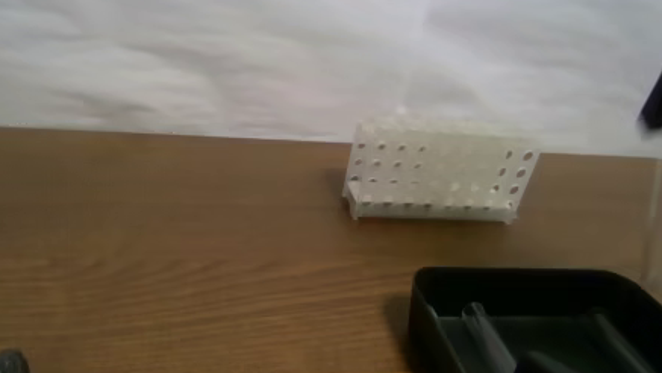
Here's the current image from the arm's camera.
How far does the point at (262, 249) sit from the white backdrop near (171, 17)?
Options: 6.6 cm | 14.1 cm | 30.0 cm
30.0 cm

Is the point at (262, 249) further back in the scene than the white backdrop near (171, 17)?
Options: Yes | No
No

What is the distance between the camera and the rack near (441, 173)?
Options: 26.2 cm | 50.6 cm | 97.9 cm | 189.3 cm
50.6 cm

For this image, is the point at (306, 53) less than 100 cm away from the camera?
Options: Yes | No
Yes

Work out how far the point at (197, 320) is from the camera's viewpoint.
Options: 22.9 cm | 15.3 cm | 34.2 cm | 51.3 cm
34.2 cm

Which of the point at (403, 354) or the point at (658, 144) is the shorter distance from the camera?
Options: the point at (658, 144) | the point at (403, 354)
the point at (403, 354)

